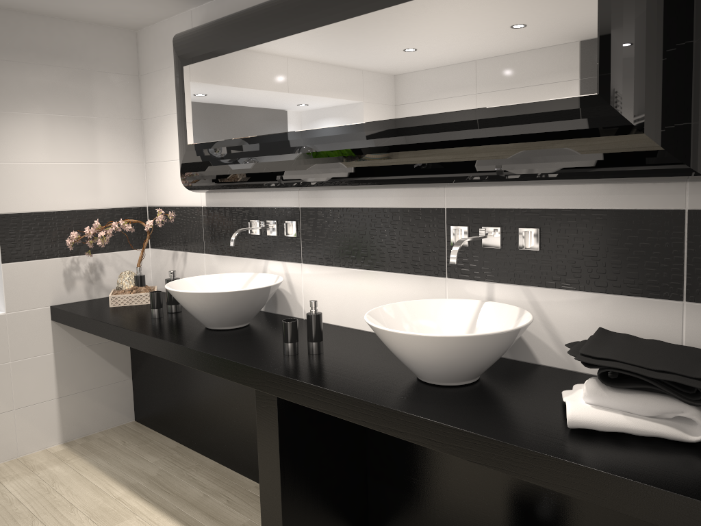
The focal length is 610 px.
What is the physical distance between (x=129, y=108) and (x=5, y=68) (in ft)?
2.39

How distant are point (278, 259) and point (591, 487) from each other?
2.02m

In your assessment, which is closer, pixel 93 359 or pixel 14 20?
pixel 14 20

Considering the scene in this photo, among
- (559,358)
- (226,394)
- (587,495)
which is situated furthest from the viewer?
(226,394)

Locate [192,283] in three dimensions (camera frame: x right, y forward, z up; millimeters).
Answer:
(-800, 3077, -204)

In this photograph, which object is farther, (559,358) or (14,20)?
(14,20)

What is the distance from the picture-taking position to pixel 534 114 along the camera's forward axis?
1.83m

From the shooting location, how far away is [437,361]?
1.86 metres

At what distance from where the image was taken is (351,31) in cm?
229

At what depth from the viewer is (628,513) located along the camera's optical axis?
1.34 m

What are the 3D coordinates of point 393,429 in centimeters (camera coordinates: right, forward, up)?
(13, 179, -55)

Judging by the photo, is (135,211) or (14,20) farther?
(135,211)

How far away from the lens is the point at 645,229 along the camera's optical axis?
6.18 feet

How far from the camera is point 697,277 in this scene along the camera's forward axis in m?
1.80

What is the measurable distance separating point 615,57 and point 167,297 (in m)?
2.49

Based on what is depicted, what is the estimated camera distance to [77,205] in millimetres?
3671

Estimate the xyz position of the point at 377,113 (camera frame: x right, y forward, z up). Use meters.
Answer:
(0.10, 2.24, 0.48)

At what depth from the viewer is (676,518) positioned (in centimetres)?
127

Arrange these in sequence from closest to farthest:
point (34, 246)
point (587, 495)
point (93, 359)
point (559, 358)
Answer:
1. point (587, 495)
2. point (559, 358)
3. point (34, 246)
4. point (93, 359)

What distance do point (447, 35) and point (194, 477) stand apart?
99.6 inches

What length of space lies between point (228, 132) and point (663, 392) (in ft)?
6.91

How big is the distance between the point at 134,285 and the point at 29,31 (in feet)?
5.09

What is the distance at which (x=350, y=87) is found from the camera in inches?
91.4
